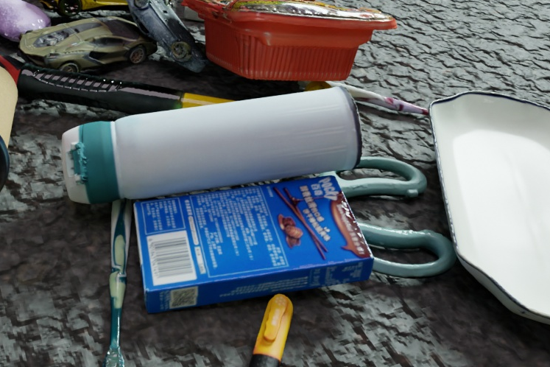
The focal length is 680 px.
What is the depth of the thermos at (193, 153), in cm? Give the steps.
Opposite edges: (62, 168), (359, 126)
Real span across the view ≈ 23.2 cm
Apparent span = √((359 - 62)² + (168 - 126)²) = 300 px
Distance from the camera = focal length × real span / apparent span = 680 × 23.2 / 300 = 52.6 cm
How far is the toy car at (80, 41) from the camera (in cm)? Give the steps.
Opposite edges: (21, 54), (145, 35)
Real span across the view ≈ 13.2 cm
Apparent span = √((145 - 21)² + (54 - 35)²) = 125 px
Distance from the camera = focal length × real span / apparent span = 680 × 13.2 / 125 = 71.8 cm
